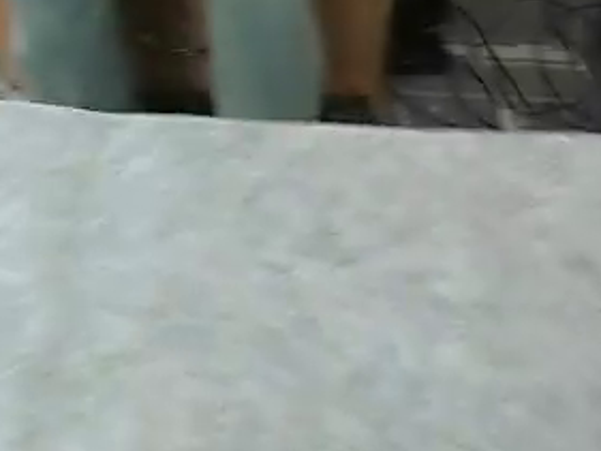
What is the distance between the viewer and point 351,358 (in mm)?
395

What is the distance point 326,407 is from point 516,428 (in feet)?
0.251

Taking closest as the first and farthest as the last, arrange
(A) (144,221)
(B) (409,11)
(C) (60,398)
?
(C) (60,398)
(A) (144,221)
(B) (409,11)

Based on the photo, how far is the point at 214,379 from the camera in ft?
1.278

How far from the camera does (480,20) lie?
160.7 centimetres

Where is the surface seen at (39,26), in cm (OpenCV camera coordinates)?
(-28.5, -21.6, 111.9)

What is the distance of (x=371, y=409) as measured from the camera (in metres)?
0.383

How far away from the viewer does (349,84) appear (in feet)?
4.800

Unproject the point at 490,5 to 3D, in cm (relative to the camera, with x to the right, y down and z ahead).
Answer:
(31.3, -36.0, 162.6)

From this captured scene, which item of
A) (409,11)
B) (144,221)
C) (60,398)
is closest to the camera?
(60,398)

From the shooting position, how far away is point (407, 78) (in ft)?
5.033

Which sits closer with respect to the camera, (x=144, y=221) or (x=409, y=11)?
(x=144, y=221)

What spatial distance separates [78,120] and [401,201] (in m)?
0.152

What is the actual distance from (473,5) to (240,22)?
0.656 metres

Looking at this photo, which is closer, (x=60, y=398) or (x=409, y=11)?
(x=60, y=398)

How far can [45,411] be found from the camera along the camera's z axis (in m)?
0.381

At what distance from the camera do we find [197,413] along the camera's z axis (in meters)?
0.381

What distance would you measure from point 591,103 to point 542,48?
130mm

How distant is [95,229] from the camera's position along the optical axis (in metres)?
0.426

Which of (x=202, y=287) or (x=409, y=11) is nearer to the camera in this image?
(x=202, y=287)

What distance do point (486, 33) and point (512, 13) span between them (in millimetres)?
64

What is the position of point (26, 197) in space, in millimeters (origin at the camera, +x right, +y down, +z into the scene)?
(-118, -11, 434)

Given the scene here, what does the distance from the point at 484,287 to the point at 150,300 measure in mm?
141
